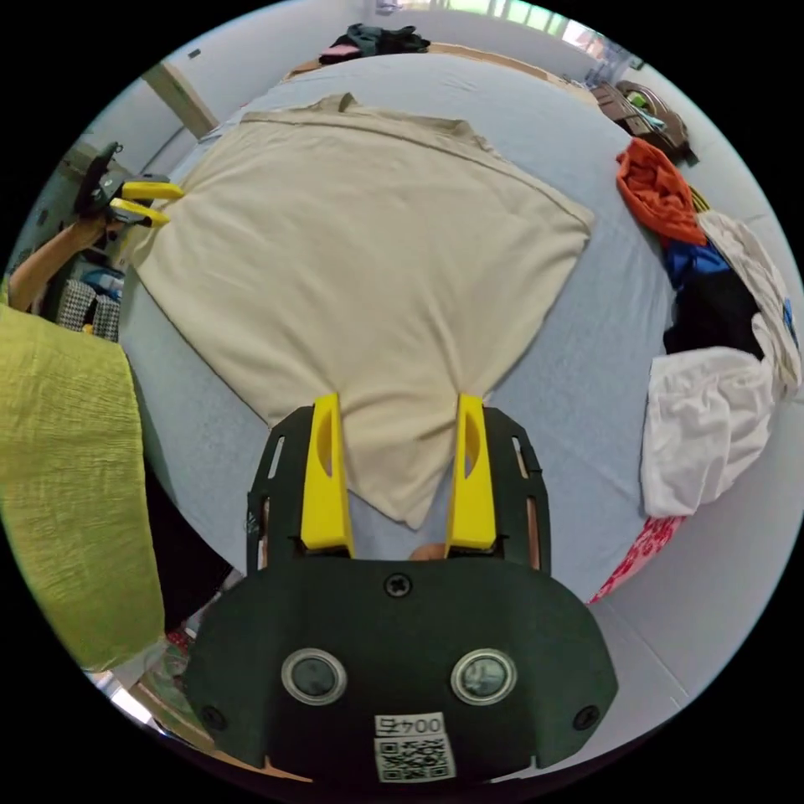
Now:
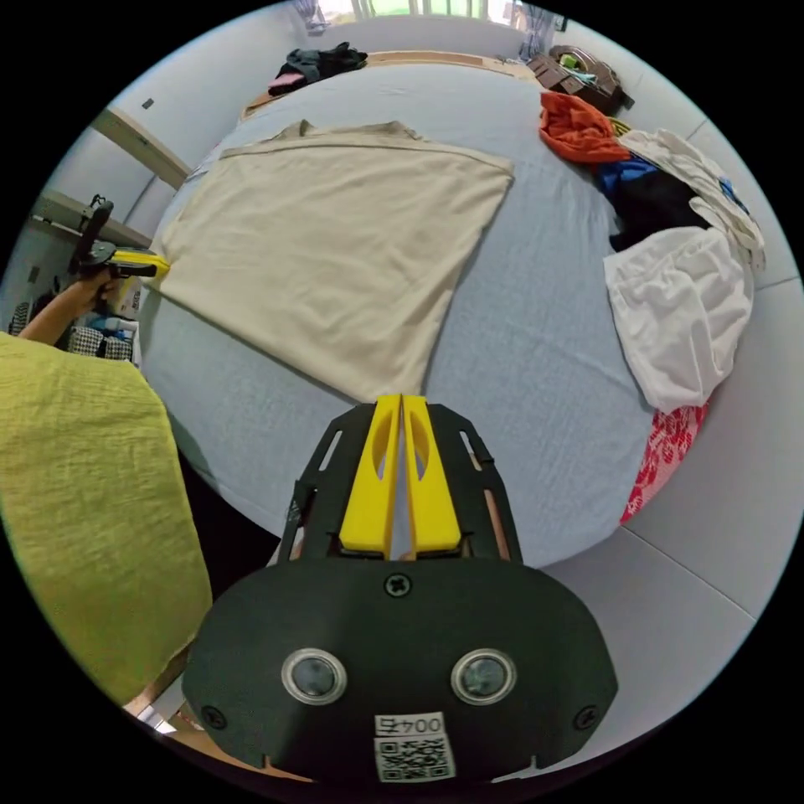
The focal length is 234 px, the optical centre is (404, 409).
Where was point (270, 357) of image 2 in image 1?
[259, 415]
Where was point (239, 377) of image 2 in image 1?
[222, 427]
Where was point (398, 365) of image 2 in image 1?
[412, 473]
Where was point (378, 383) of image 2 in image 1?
[388, 485]
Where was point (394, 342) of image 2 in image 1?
[416, 444]
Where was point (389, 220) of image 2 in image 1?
[437, 263]
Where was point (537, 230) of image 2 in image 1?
[600, 315]
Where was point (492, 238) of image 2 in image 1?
[554, 317]
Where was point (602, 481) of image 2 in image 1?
[581, 575]
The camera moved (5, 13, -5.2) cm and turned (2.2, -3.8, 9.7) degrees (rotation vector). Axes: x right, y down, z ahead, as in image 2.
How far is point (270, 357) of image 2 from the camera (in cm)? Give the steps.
In image 1: (259, 415)
Lens distortion: too large to triangulate
Depth ≈ 33.1 cm
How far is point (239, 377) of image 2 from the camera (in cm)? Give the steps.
In image 1: (222, 427)
Lens distortion: too large to triangulate
Depth ≈ 33.5 cm
